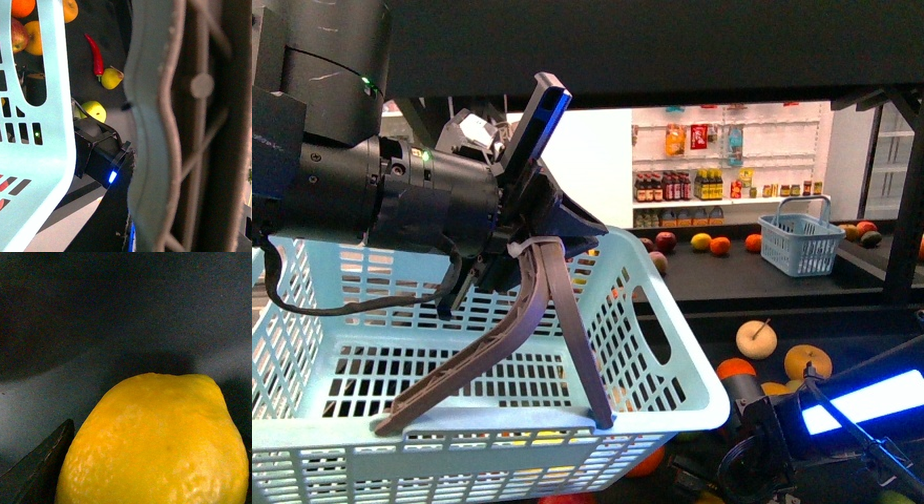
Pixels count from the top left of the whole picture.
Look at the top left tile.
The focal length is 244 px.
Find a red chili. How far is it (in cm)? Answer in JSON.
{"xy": [96, 59], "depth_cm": 78.0}
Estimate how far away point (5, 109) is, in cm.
23.6
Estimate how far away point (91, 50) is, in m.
0.793
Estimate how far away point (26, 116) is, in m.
0.232
